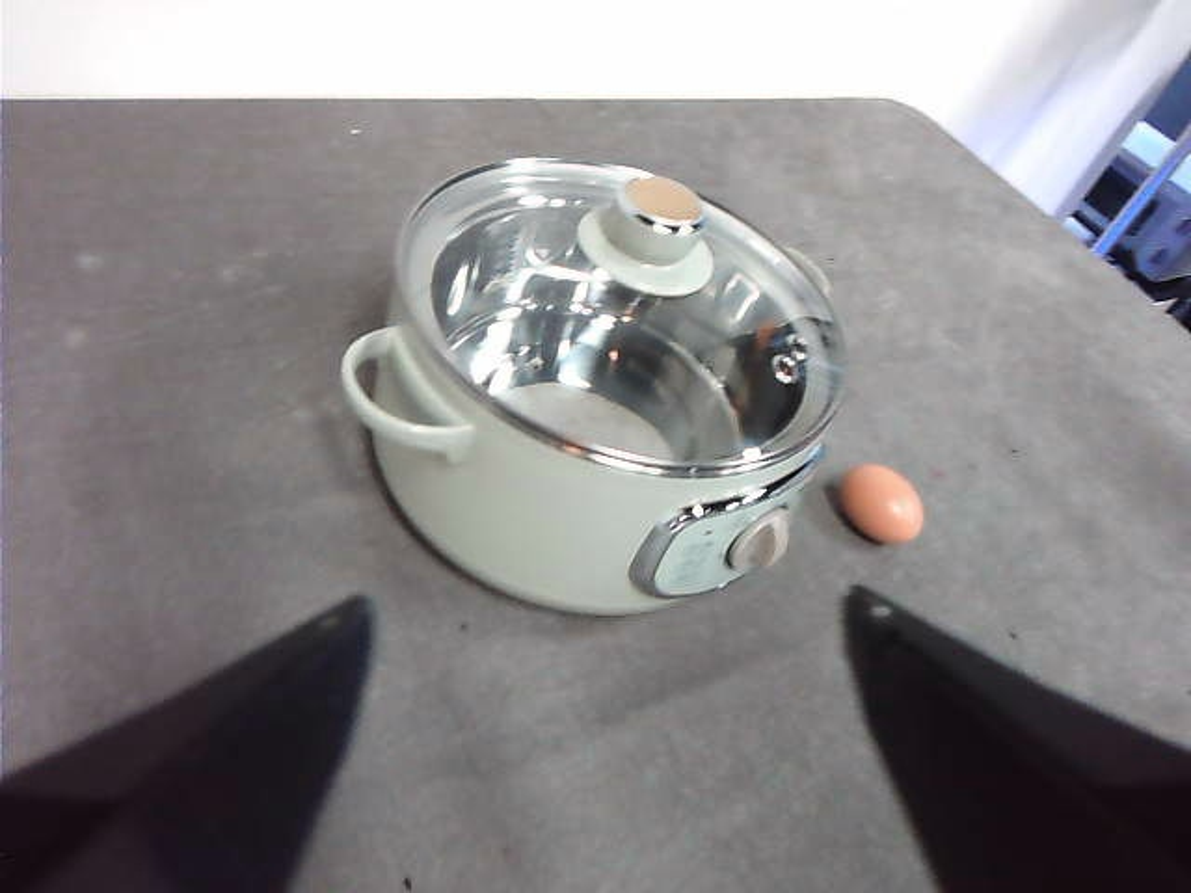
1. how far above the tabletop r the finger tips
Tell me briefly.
The drop is 285 mm.
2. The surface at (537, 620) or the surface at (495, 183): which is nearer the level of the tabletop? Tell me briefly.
It's the surface at (537, 620).
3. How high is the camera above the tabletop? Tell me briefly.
It's 392 mm up.
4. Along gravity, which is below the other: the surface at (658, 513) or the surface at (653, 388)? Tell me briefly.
The surface at (653, 388) is lower.
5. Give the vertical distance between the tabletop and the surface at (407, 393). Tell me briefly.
It's 109 mm up.
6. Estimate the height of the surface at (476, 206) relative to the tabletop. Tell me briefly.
Its height is 135 mm.
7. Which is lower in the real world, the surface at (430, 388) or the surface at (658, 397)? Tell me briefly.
It's the surface at (658, 397).
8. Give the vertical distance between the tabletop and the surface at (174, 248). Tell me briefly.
Its height is 0 mm.
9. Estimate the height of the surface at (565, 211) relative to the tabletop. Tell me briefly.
Its height is 131 mm.
